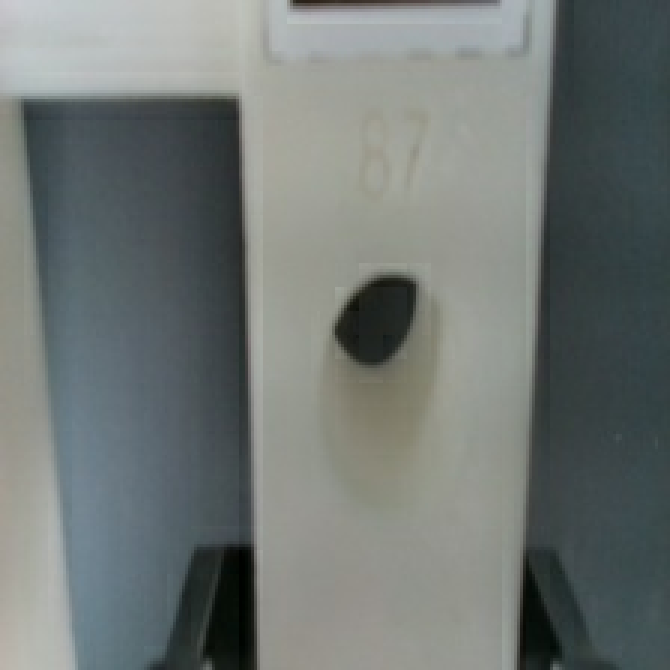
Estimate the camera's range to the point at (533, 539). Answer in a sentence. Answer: I'd say 5.9 in.
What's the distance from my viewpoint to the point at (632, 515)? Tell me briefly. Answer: 5.9 in from the camera.
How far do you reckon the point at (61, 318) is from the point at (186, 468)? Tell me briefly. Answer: Somewhere around 1.8 in.
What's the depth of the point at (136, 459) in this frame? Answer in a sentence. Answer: The depth is 5.8 in.
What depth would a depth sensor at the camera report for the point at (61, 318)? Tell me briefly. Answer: Roughly 5.6 in.
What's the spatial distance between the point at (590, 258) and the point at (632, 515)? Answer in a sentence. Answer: My estimate is 2.0 in.
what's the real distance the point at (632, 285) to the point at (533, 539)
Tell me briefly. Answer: About 2.1 in.
